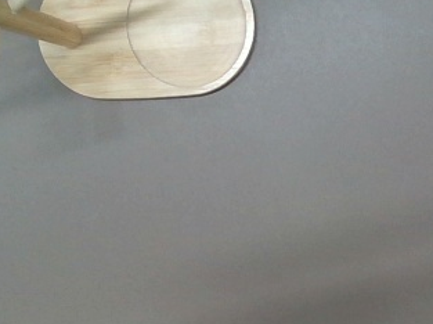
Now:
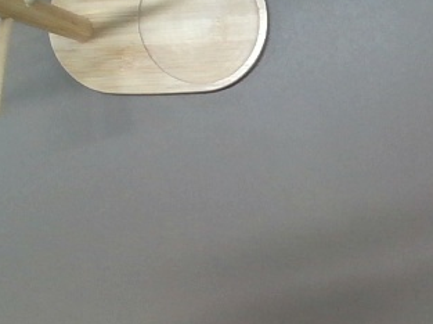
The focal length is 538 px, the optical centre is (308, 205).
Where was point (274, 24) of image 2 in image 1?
[261, 27]
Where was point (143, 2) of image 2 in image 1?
[131, 7]
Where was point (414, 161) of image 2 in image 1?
[403, 160]
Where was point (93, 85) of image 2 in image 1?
[83, 90]
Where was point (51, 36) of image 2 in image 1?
[41, 43]
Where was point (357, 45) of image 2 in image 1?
[344, 46]
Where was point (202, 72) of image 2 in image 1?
[191, 76]
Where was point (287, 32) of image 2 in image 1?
[274, 35]
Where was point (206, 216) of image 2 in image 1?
[198, 219]
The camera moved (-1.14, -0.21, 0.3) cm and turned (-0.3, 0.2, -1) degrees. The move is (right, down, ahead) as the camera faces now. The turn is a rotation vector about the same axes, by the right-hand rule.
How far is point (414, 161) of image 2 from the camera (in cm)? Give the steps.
Match in image 1: (403, 160)
Lens distortion: small
With the camera's turn undone = (403, 160) rotated by (0.3, -0.2, 1) degrees = (402, 159)
Parallax in x = 402 - 414 = -12 px
Pixels from centre = 402 - 308 = 94 px
Depth = (focal length * move right - pixels from centre * move ahead) / parallax = (538 * (-1.14) - 94 * 0.3) / (-12) = (-613.32 - 28.2) / (-12) = -641.52 / (-12) = 53.5 cm
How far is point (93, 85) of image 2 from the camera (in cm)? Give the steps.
Match in image 1: (83, 90)
Lens distortion: small
With the camera's turn undone = (83, 90) rotated by (0.3, -0.2, 1) degrees = (83, 83)
Parallax in x = 83 - 93 = -10 px
Pixels from centre = 83 - 308 = -225 px
Depth = (focal length * move right - pixels from centre * move ahead) / parallax = (538 * (-1.14) - (-225) * 0.3) / (-10) = (-613.32 - (-67.5)) / (-10) = -545.82 / (-10) = 54.6 cm
